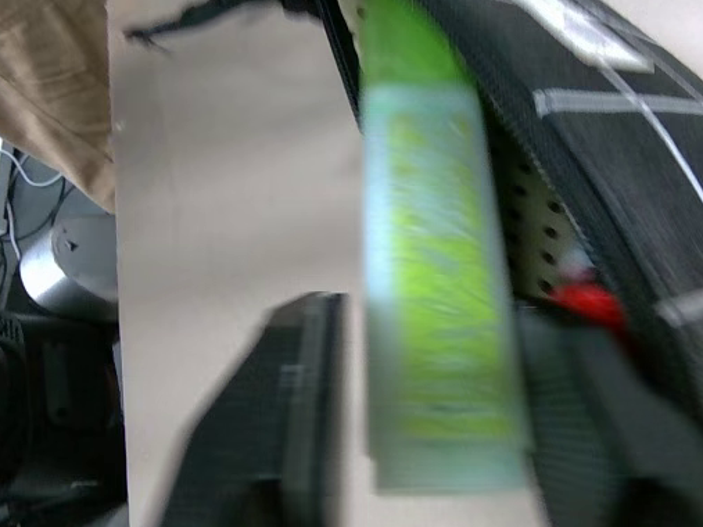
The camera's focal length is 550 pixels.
delta depth the spot at [64, 330] vs the spot at [132, 52]?
Answer:
10.6 cm.
delta depth the spot at [88, 46] vs the spot at [172, 373]?
Answer:
42.5 cm.
delta depth the spot at [383, 115] vs the spot at [477, 436]?
Answer:
2.7 cm.
What depth does the camera see the spot at [430, 447] at?
Answer:
7.6 cm.
How far apart are the spot at [172, 373] and the spot at [383, 115] in real space, point to point?
Answer:
14.0 cm.
